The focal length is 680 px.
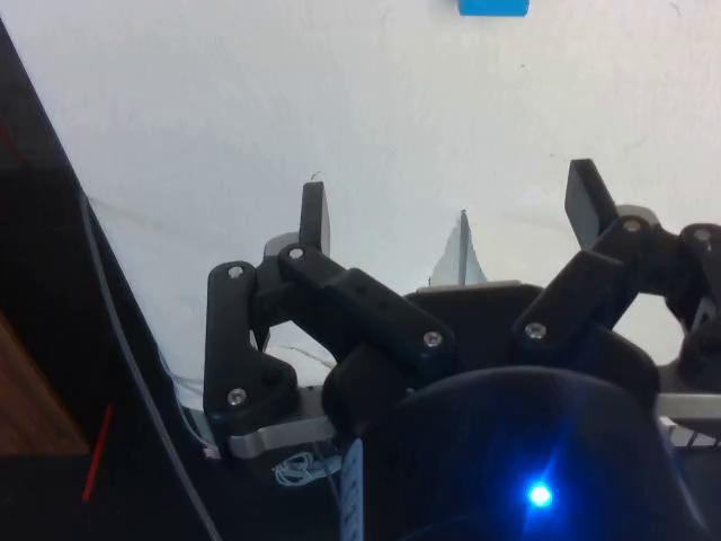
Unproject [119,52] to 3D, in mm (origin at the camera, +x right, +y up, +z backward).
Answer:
(-202, 191, -574)

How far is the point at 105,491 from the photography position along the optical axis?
1.197m

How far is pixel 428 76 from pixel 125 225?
35.3 cm

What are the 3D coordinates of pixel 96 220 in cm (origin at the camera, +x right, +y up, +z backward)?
(-28.2, 6.6, -73.1)

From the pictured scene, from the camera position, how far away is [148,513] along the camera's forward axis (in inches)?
47.31

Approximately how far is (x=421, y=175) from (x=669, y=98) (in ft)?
0.740

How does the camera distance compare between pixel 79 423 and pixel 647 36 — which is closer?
pixel 647 36

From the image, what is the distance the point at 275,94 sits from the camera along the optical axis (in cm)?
60.1

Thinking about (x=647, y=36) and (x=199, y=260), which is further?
(x=199, y=260)

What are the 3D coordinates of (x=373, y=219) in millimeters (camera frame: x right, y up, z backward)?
(11, 66, -708)

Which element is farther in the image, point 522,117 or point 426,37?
point 522,117

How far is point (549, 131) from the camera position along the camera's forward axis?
0.626 m

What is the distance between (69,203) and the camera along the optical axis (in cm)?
128.6

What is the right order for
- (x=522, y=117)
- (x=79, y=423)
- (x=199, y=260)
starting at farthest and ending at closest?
(x=79, y=423) → (x=199, y=260) → (x=522, y=117)

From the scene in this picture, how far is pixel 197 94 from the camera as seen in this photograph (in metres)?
0.602

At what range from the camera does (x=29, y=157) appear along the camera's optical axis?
1.290m

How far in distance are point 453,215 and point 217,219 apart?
24.3 cm

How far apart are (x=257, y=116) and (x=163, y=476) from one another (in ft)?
2.688

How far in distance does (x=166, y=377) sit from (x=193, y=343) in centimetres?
16.1

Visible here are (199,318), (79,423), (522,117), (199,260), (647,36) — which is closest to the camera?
(647,36)

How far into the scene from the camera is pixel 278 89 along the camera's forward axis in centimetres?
59.7

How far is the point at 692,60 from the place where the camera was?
57.2cm

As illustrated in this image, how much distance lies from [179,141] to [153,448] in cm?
75.5
